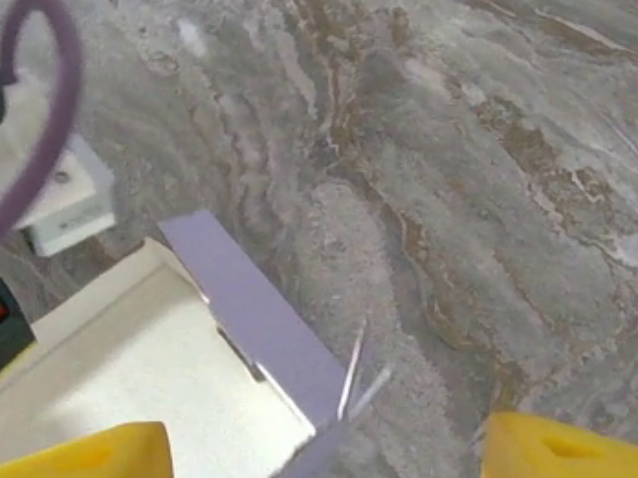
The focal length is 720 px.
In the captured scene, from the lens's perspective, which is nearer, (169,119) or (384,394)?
(384,394)

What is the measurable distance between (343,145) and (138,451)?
0.369 m

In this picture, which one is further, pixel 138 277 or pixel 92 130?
pixel 92 130

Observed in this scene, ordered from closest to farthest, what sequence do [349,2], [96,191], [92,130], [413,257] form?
[96,191]
[413,257]
[92,130]
[349,2]

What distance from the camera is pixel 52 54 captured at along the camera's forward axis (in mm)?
464

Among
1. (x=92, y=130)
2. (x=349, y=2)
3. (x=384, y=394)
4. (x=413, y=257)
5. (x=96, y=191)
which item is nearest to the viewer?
(x=96, y=191)

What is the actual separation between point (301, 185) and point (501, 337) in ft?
0.475

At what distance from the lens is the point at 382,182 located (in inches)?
17.04

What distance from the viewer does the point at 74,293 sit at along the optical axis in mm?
412

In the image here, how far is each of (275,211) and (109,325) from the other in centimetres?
11.4

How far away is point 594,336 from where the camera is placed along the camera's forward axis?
1.320 feet

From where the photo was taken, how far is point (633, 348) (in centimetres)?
39.9

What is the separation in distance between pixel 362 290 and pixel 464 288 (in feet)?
0.192

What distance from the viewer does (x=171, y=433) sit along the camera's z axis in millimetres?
387

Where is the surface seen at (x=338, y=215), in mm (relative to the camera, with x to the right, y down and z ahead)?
(11, -15, 426)

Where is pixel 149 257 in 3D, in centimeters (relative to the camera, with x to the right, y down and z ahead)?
(-9.5, 1.0, 40.5)

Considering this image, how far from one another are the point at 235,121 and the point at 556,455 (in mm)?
387

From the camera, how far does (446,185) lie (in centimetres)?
43.2

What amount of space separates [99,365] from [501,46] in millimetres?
317

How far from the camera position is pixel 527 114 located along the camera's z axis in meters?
0.447

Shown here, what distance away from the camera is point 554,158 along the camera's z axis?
438mm

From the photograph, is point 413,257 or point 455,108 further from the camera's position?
point 455,108

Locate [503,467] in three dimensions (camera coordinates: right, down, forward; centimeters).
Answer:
(2.2, 2.8, 8.9)
